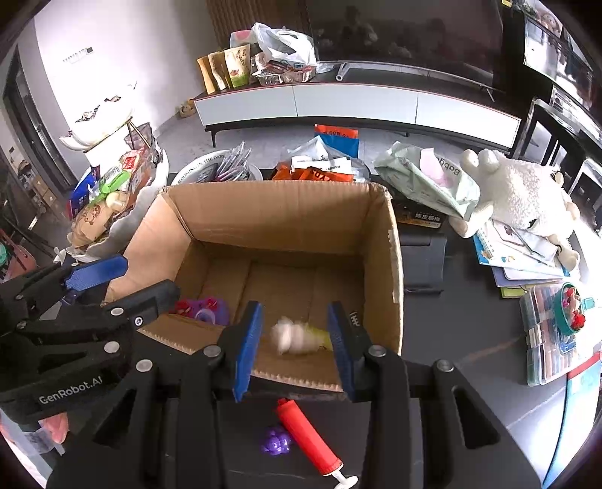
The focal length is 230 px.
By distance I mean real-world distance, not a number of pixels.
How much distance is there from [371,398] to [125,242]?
0.401m

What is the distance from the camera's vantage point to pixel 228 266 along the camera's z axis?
0.318m

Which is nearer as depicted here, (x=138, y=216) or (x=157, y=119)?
(x=138, y=216)

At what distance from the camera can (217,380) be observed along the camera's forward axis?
0.207 ft

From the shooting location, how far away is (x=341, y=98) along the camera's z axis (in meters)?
0.995

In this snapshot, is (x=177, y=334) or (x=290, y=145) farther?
(x=290, y=145)

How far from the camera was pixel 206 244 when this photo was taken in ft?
0.937

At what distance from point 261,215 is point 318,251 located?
0.067m

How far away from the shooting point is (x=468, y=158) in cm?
34.4

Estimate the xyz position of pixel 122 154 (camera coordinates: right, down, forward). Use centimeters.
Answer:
(-40.0, -21.0, 39.5)

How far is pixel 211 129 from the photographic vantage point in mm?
1351

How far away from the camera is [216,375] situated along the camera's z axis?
0.214ft

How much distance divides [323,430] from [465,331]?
210 millimetres

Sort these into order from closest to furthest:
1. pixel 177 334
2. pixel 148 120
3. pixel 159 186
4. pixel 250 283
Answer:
pixel 177 334
pixel 250 283
pixel 159 186
pixel 148 120

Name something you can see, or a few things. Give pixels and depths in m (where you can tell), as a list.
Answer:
- white figurine (292, 336)
- purple ball (277, 444)
- plush sheep (519, 192)
- red hand pump (309, 436): 0.174 m
- plastic case (553, 331)
- open cardboard box (286, 211): 0.207 m

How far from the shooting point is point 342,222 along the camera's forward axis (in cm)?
20.2

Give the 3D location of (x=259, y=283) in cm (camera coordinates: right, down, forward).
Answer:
(-4.6, 5.1, 29.9)

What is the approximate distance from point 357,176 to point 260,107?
3.759ft
